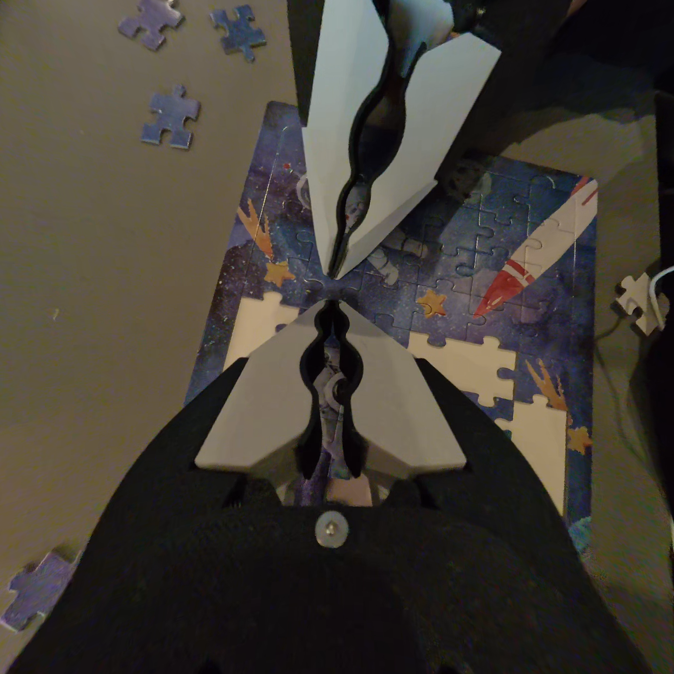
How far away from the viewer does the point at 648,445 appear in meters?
0.156

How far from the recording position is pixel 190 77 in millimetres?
170

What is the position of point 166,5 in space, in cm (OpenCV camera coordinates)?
(-10.6, -20.6, 17.5)

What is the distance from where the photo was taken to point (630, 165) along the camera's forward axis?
0.614 ft

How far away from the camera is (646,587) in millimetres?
143

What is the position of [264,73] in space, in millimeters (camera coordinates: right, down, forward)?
(-45, -163, 175)

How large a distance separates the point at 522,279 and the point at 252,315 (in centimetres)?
15.6

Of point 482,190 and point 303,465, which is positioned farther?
point 482,190

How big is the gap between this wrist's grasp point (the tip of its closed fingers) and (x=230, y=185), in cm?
9.4

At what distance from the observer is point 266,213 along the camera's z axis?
0.523 feet

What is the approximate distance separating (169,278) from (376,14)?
0.454 feet

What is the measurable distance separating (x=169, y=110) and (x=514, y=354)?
0.791 ft

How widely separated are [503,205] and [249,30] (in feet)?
0.636

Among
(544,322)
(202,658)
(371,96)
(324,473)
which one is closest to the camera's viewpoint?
(202,658)

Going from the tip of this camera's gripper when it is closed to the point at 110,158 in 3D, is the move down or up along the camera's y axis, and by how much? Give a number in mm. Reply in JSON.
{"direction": "up", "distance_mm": 84}

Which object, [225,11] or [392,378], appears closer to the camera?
[392,378]

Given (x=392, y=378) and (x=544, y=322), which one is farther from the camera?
(x=544, y=322)

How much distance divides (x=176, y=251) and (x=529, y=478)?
6.85 inches

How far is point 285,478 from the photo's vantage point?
69 mm

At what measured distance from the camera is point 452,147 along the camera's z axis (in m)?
0.108

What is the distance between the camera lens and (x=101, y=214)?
0.496ft

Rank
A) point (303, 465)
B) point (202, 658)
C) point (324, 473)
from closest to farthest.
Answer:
point (202, 658) → point (303, 465) → point (324, 473)

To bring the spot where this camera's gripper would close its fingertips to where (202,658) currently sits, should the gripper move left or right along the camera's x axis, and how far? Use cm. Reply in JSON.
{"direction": "left", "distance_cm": 1.8}

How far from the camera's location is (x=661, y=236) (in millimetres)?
185

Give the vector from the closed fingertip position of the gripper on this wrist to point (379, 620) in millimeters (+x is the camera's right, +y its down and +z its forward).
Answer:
(6, 55, -112)

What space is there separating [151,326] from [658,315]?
282 mm

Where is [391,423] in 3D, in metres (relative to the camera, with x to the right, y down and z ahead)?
(0.015, 0.023, 0.075)
